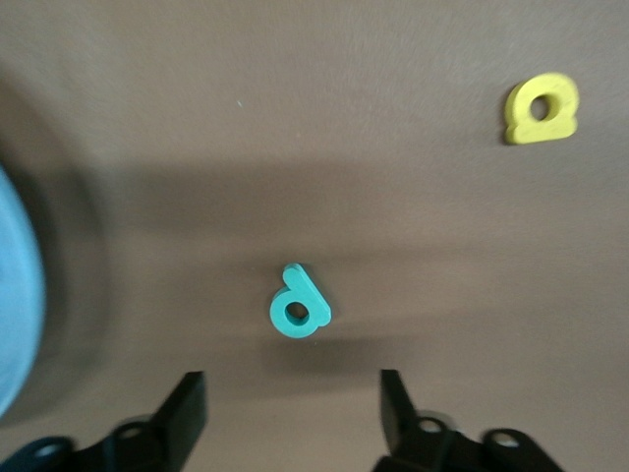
the blue plate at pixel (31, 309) offset above or below gripper aim (wrist camera) (meters; use signs: + is down)	-0.04
the blue plate lateral side vs the fingertips	left
